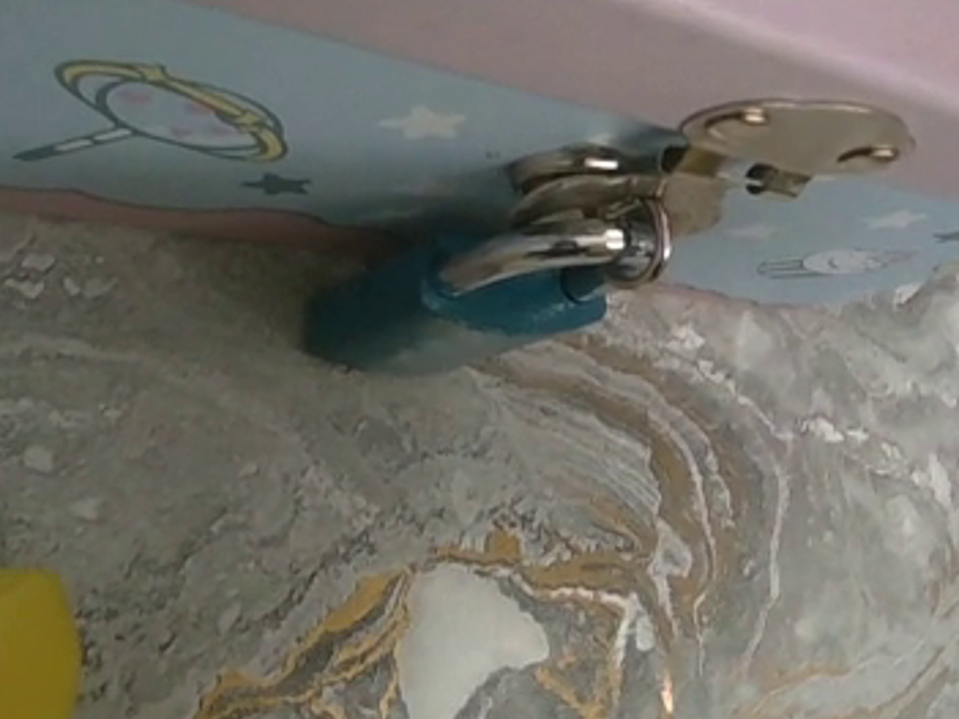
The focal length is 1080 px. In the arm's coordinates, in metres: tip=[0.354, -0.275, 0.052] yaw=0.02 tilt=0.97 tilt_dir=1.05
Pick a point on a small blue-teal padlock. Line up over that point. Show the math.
Small blue-teal padlock: at (438, 307)
Spot straight below the gripper: (338, 623)
Offset right in the image: about -0.003 m
Offset up in the image: about 0.031 m
Image right, in the arm's axes = (cos(yaw), sin(yaw)) = (cos(0.02), sin(0.02)) = (1.000, 0.020)
Image up, in the arm's axes = (-sin(yaw), cos(yaw)) = (-0.020, 1.000)
Move = offset right * image right + offset up * image up = -0.003 * (1.000, 0.020) + 0.031 * (-0.020, 1.000) = (-0.004, 0.031) m
Goal = tip + move = (0.354, -0.275) + (-0.004, 0.031) = (0.350, -0.244) m
Length of the move = sqrt((-0.004)^2 + 0.031^2) = 0.031 m
Lined up before moving (within 0.02 m)? 0.031 >= 0.02, so no
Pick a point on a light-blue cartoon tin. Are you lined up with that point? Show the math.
Light-blue cartoon tin: at (170, 72)
Spot straight below the gripper: (338, 623)
Offset right in the image: about -0.039 m
Offset up in the image: about 0.037 m
Image right, in the arm's axes = (cos(yaw), sin(yaw)) = (cos(0.02), sin(0.02)) = (1.000, 0.020)
Image up, in the arm's axes = (-sin(yaw), cos(yaw)) = (-0.020, 1.000)
Move = offset right * image right + offset up * image up = -0.039 * (1.000, 0.020) + 0.037 * (-0.020, 1.000) = (-0.040, 0.036) m
Goal = tip + move = (0.354, -0.275) + (-0.040, 0.036) = (0.314, -0.239) m
Length of the move = sqrt((-0.040)^2 + 0.036^2) = 0.054 m
Lined up (within 0.02 m)? 0.054 >= 0.02, so no
